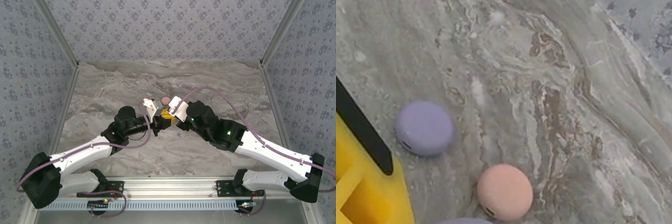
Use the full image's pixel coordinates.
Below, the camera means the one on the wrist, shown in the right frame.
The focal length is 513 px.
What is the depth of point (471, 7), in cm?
55.8
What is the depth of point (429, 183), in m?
0.424
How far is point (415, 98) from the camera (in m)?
0.461
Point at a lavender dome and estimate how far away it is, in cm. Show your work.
Pixel: (424, 127)
Edge pixels: (395, 128), (454, 128)
Apparent size = 454 - 395 = 59 px
Physical size ≈ 4.9 cm
Depth = focal length · physical size / apparent size = 513 · 4.9 / 59 = 42.6 cm
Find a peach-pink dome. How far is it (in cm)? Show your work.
Pixel: (504, 191)
Edge pixels: (484, 171), (526, 213)
Apparent size = √((526 - 484)² + (213 - 171)²) = 59 px
Physical size ≈ 5.0 cm
Depth = focal length · physical size / apparent size = 513 · 5.0 / 59 = 43.5 cm
